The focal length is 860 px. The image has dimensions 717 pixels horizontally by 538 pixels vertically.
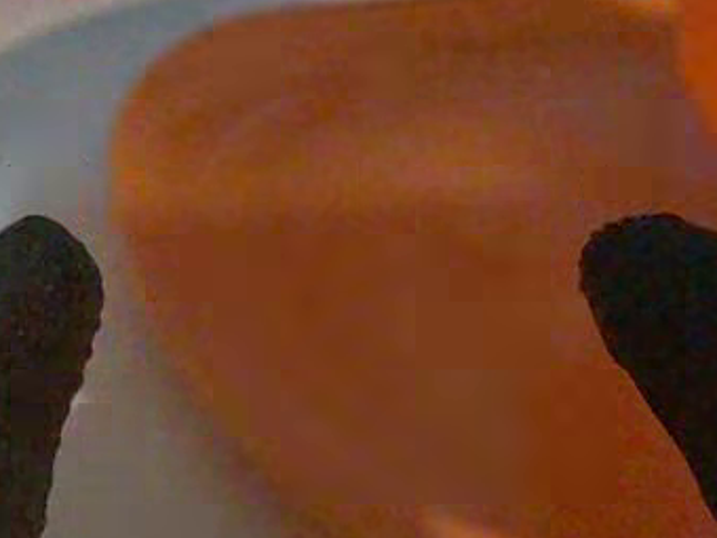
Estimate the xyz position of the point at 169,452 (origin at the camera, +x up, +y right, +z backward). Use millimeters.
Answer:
(-29, -30, -136)

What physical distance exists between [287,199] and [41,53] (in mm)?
110

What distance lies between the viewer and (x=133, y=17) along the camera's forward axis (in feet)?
0.874

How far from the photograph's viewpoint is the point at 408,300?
164 mm

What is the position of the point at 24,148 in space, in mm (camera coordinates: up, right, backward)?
(30, -83, -204)

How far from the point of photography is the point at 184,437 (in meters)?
0.138

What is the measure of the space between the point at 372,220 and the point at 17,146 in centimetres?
9.2

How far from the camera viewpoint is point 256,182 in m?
0.190

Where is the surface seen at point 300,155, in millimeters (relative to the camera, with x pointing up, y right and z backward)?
(27, -14, -200)

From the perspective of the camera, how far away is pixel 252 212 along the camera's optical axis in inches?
7.17

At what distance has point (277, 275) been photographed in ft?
0.548

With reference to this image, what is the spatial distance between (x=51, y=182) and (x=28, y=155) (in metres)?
0.015

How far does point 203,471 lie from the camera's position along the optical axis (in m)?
0.134

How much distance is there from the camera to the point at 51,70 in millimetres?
236

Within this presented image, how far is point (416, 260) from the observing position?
0.571 feet
